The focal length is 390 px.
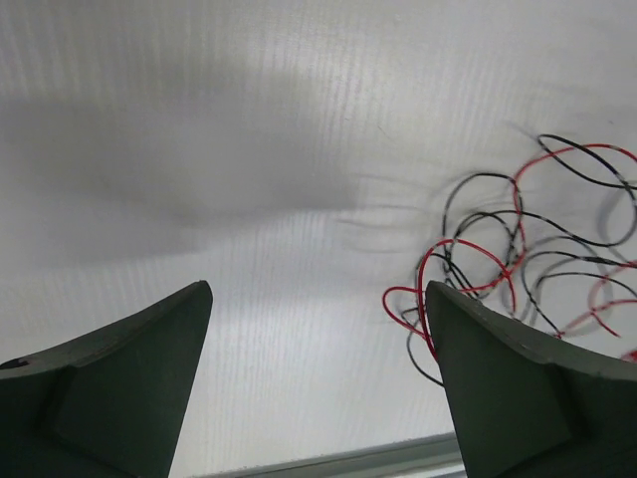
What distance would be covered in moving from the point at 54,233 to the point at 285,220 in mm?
90

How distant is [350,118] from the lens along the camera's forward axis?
15.5 centimetres

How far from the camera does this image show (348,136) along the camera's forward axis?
159 millimetres

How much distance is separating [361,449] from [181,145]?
0.759 ft

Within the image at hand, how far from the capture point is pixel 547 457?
0.07 metres

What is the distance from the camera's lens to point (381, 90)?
6.02 inches

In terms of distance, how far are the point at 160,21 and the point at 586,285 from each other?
0.887ft

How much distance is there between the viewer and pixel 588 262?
0.752 feet

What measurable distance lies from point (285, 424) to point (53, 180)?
0.588 ft

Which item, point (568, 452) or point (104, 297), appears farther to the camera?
point (104, 297)

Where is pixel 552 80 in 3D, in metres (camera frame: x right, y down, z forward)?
(0.110, -0.077, 0.167)

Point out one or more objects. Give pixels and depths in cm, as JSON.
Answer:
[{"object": "tabletop", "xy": [249, 149], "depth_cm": 15.3}]

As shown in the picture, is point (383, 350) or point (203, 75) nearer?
point (203, 75)

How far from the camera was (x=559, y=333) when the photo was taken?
0.25 meters

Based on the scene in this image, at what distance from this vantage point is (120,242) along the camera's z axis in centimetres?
15.9

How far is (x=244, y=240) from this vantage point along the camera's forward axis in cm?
17.1

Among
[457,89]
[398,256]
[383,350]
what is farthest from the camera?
[383,350]

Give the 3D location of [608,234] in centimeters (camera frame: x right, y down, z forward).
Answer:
(17.9, -1.1, 22.2)
